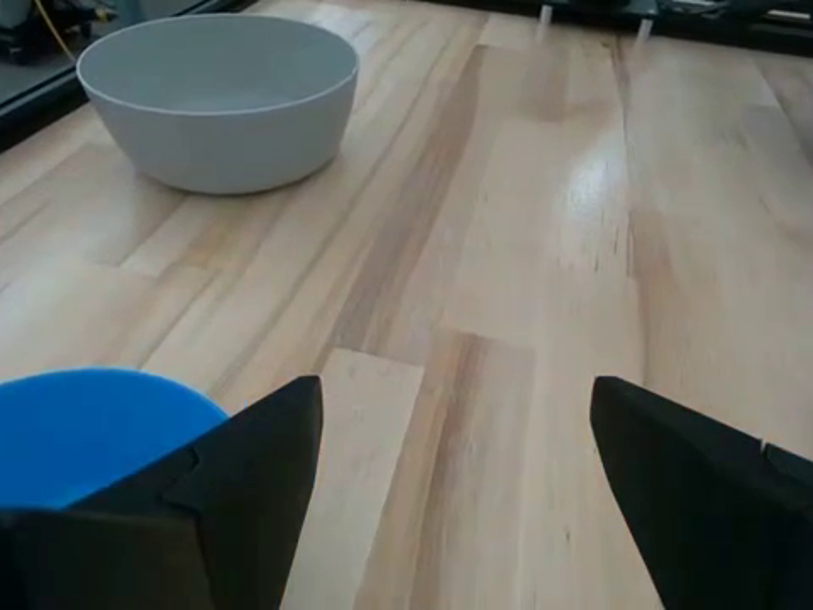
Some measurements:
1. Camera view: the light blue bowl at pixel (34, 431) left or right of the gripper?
left
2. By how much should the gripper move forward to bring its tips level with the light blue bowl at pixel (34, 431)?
45mm
